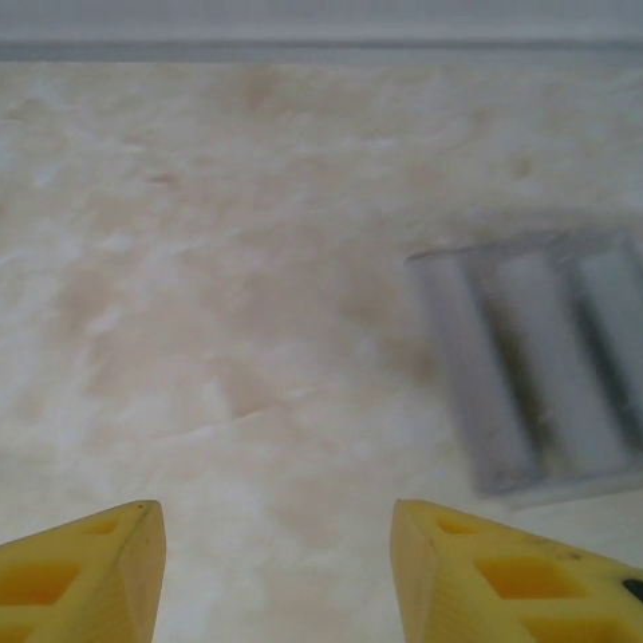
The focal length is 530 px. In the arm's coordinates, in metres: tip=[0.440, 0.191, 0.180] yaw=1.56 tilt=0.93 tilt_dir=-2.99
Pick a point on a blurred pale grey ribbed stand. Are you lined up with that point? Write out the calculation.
Blurred pale grey ribbed stand: at (563, 362)
Going straight down, the gripper lands at: (352, 566)
Error right in the image ≈ 0.093 m
Error up in the image ≈ 0.071 m
Image right, in the arm's axes = (cos(yaw), sin(yaw)) = (cos(1.56), sin(1.56)) = (0.011, 1.000)
Image up, in the arm's axes = (-sin(yaw), cos(yaw)) = (-1.000, 0.011)
Move = error right * image right + error up * image up = 0.093 * (0.011, 1.000) + 0.071 * (-1.000, 0.011) = (-0.070, 0.094) m
New position = tip + move = (0.440, 0.191) + (-0.070, 0.094) = (0.370, 0.285) m
Distance to move = sqrt((-0.070)^2 + 0.094^2) = 0.117 m
Lined up (within 0.02 m)? 0.117 >= 0.02, so no
